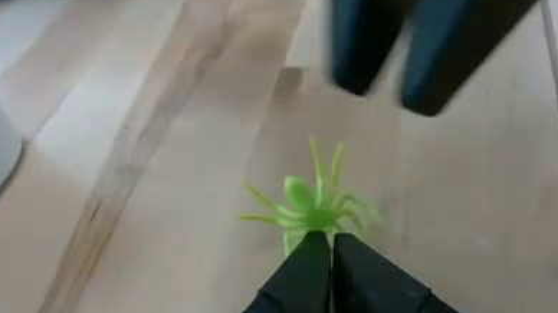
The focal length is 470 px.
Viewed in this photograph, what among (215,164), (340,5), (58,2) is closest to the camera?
(340,5)

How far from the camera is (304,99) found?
151 millimetres

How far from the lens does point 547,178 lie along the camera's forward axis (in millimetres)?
111

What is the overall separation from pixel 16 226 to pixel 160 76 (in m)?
0.072

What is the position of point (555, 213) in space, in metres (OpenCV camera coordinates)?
(0.064, 0.013, 0.105)

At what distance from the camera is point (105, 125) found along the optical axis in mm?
168

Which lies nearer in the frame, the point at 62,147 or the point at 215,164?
the point at 215,164

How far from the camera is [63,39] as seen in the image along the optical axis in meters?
0.219

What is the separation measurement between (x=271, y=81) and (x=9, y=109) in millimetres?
110

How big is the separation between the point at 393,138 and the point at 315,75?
4.0 cm

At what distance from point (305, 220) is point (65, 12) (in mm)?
189

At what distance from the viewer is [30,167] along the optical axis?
16.2cm

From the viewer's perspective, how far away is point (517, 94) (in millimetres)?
131

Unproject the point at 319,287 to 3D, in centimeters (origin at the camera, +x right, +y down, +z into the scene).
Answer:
(0.7, 2.2, 7.6)

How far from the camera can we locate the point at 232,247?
0.395 feet

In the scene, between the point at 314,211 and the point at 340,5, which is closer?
the point at 340,5

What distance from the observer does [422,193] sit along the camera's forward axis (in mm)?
117

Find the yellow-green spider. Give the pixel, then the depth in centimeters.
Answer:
[309, 204], 11.7 centimeters
